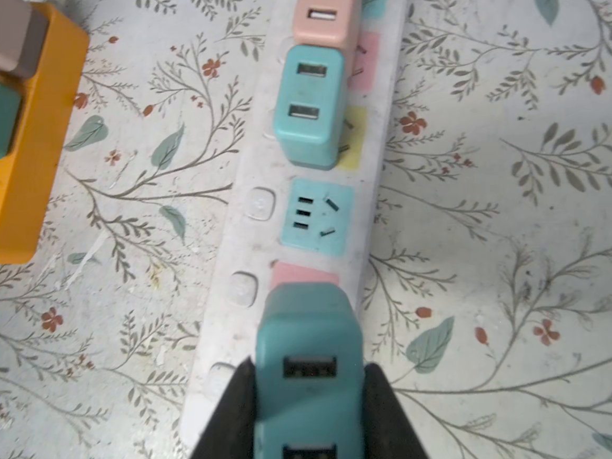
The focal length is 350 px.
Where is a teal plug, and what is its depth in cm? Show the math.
Location: (308, 364)
Endpoints: (256, 393), (362, 393)
Size in the image = 362 − 256 = 106 px
True size ≈ 2.4 cm
Depth = focal length × true size / size in the image = 350 × 2.4 / 106 = 7.9 cm
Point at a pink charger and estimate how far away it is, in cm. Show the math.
Location: (327, 1)
Endpoints: (296, 5), (359, 15)
Size in the image = √((359 − 296)² + (15 − 5)²) = 64 px
True size ≈ 2.8 cm
Depth = focal length × true size / size in the image = 350 × 2.8 / 64 = 15.3 cm
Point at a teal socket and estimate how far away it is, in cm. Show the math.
Location: (316, 215)
Endpoints: (287, 210), (351, 223)
Size in the image = √((351 − 287)² + (223 − 210)²) = 65 px
True size ≈ 3.4 cm
Depth = focal length × true size / size in the image = 350 × 3.4 / 65 = 18.3 cm
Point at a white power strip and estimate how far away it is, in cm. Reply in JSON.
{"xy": [247, 249], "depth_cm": 18.5}
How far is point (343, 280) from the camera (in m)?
0.175
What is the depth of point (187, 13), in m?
0.253
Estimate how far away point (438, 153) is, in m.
0.211
